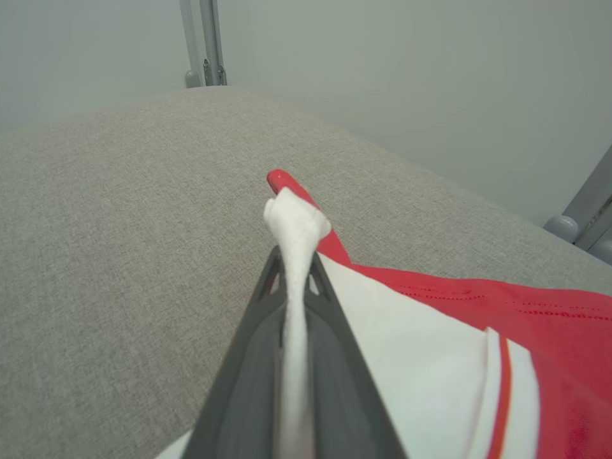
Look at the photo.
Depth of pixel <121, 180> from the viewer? Approx. 24.8 centimeters.
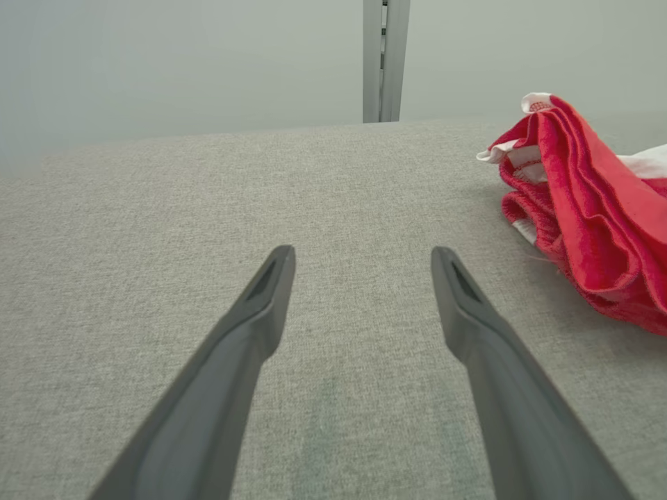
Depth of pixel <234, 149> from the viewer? Approx. 31.6 centimeters.
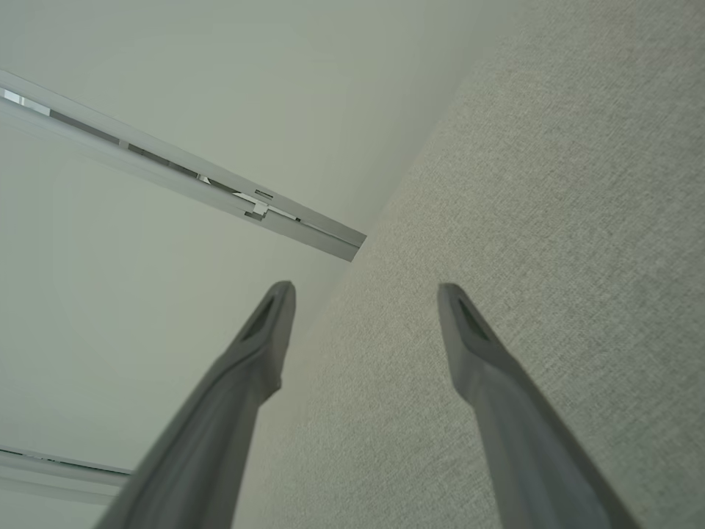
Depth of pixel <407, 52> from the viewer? Approx. 61.0 centimeters.
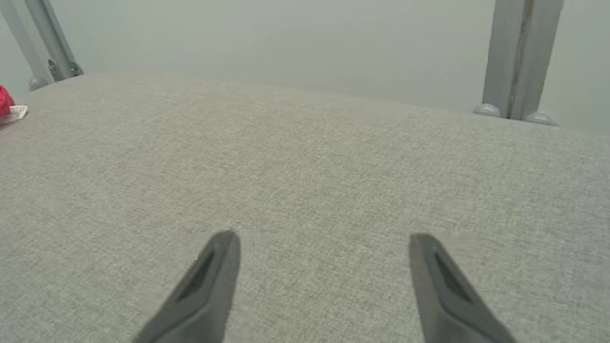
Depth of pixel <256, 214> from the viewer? Approx. 24.7 centimeters.
